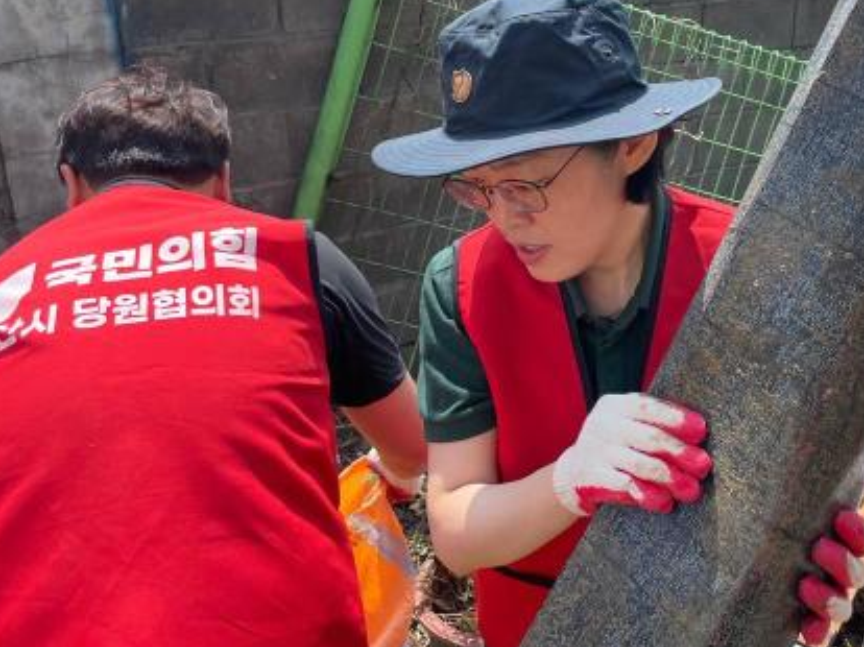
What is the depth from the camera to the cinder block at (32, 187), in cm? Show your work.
Opposite edges: (27, 153), (43, 222)
Actual span across the view ≈ 21.9 cm
Span in the image = √((43 - 27)² + (222 - 153)²) = 71 px
Focal length ≈ 1080 px
Depth = focal length × actual span / span in the image = 1080 × 21.9 / 71 = 333.1 cm
